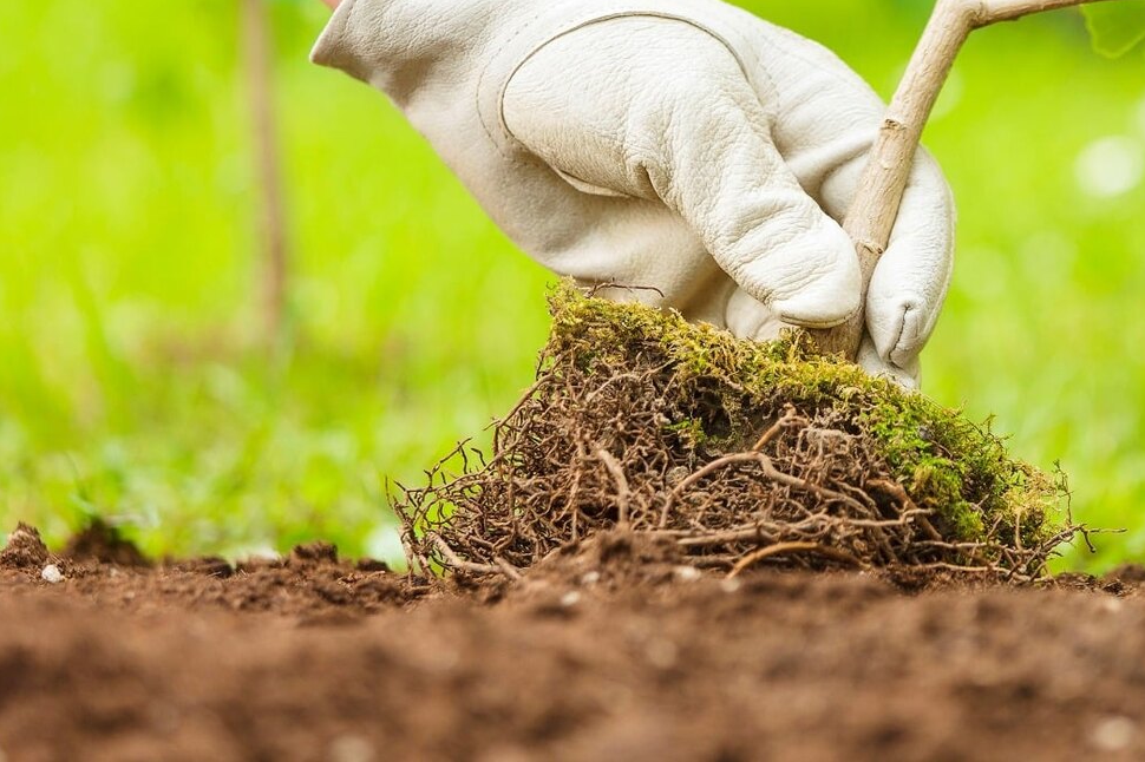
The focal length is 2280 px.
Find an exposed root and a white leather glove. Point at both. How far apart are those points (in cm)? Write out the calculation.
Exposed root: at (730, 464), depth: about 70.6 cm
White leather glove: at (638, 122), depth: about 74.8 cm
Difference in the image plane: about 11.2 cm
Depth difference = 74.8 - 70.6 = 4.2 cm
Distance = sqrt(difference in the image plane^2 + depth difference^2) = sqrt(11.2^2 + 4.2^2) = 12.0 cm
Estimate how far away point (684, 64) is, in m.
0.751
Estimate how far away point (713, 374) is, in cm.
72.0
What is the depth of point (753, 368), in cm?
72.0
